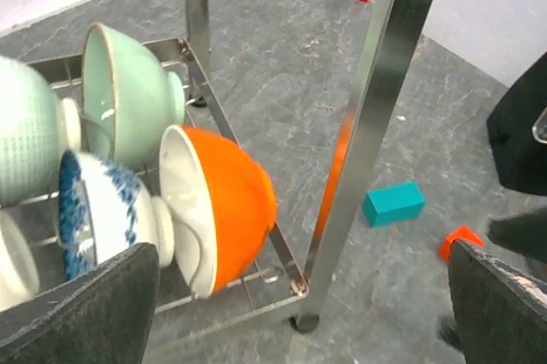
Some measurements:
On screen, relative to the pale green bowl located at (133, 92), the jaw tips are lower.
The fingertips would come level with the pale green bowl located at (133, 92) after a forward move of 20.1 cm.
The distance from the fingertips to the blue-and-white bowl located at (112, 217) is 17.9 cm.
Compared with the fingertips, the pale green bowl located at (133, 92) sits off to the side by 12.0 cm left.
